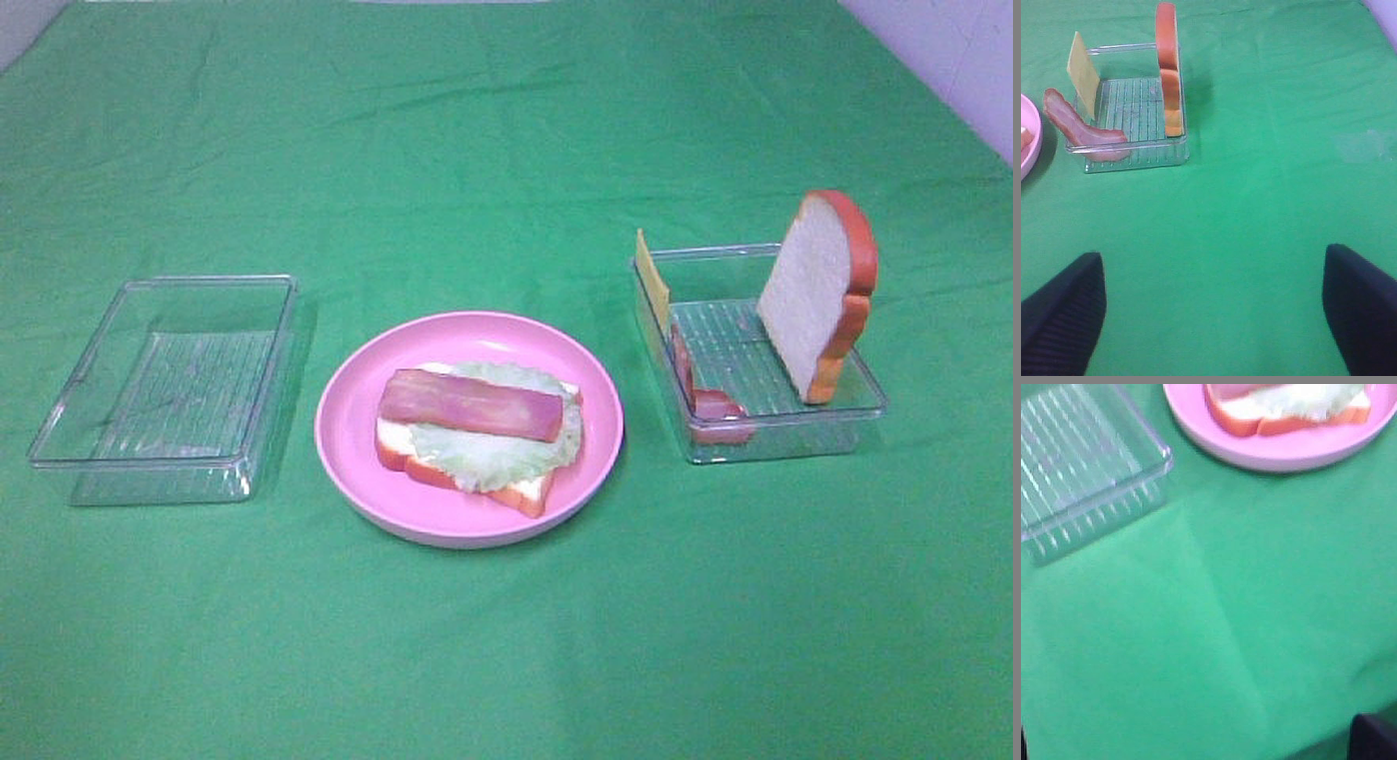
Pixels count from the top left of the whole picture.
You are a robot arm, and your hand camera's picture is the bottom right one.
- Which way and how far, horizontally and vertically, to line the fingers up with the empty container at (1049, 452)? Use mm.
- left by 113mm and up by 36mm
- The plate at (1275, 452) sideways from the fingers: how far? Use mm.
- right by 83mm
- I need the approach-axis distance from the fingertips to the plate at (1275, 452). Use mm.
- ~379mm
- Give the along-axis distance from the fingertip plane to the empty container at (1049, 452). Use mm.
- ~397mm
